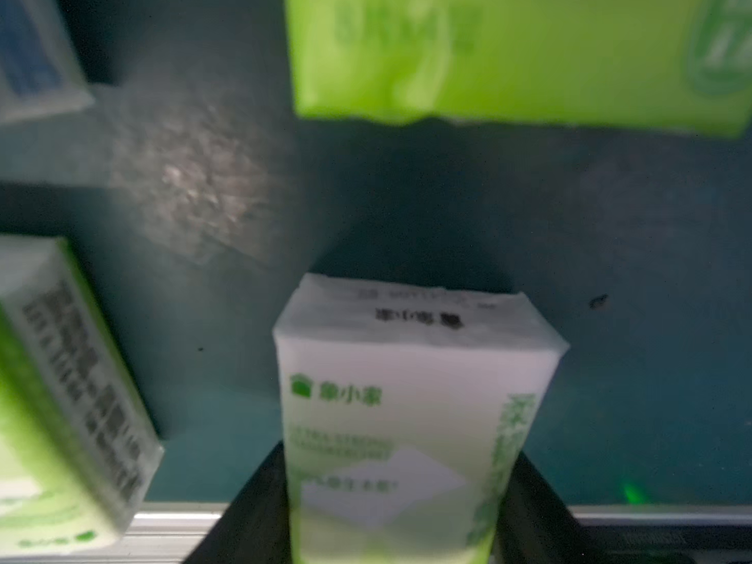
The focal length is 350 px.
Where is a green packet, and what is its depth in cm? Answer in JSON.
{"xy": [25, 449], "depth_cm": 6.7}
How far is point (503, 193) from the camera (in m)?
0.07
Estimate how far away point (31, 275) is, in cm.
6.5
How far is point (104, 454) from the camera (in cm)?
8.4
